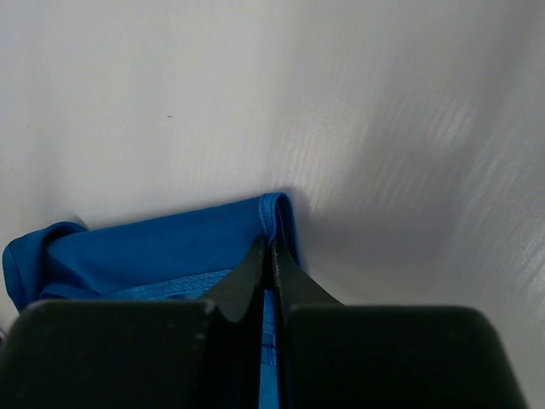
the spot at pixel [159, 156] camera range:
18.7 centimeters.
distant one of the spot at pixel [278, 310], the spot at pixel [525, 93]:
The spot at pixel [525, 93].
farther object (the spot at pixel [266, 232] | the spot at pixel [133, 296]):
The spot at pixel [133, 296].
